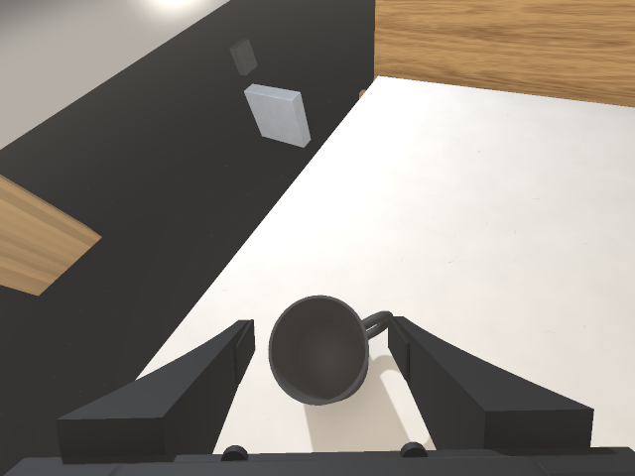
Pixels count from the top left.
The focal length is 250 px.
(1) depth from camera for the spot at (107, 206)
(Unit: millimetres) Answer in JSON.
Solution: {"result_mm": 2023}
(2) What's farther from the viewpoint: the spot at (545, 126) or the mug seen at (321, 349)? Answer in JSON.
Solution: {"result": "spot at (545, 126)"}
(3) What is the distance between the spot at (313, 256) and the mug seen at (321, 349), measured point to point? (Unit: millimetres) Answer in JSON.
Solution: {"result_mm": 136}
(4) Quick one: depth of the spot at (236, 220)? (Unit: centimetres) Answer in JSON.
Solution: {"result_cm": 171.8}
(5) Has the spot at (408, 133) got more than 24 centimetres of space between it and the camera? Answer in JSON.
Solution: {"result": true}
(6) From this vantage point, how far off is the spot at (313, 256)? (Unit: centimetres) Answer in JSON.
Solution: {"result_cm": 39.4}
